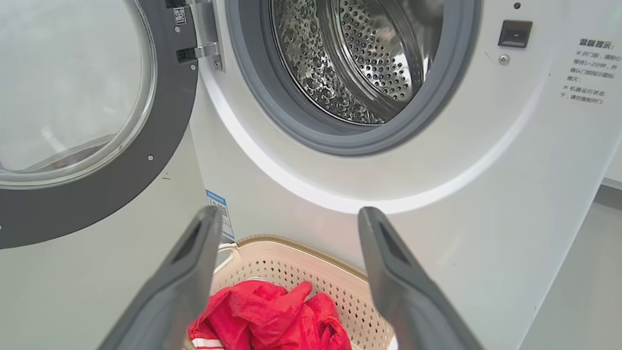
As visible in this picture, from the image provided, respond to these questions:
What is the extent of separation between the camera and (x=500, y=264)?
398 mm

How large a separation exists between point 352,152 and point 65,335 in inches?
23.17

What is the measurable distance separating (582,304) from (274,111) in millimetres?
640

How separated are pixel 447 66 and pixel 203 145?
416 millimetres

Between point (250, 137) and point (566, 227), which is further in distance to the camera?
point (250, 137)

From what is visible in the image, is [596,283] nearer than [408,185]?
No

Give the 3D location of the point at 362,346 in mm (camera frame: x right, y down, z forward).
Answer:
(79, 262, 520)

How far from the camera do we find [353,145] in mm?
468

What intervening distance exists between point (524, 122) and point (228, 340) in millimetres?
418

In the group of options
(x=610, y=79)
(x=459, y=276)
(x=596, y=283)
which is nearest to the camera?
(x=610, y=79)

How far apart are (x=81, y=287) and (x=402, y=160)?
673 mm

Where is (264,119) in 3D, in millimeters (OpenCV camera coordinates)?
(-71, -83, 532)

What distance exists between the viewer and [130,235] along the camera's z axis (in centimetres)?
80.3

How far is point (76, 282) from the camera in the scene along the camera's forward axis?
0.67 metres

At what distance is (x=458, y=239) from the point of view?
1.358 feet

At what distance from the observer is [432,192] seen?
426 millimetres

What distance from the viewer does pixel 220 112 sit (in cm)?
54.6

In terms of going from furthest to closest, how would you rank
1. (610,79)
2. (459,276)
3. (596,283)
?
(596,283) → (459,276) → (610,79)

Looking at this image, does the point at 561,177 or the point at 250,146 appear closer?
the point at 561,177

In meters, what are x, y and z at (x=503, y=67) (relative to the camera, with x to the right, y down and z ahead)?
(0.173, -0.097, 0.344)

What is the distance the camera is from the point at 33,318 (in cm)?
58.3

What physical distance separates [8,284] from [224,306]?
23.22 inches

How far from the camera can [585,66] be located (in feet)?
0.97
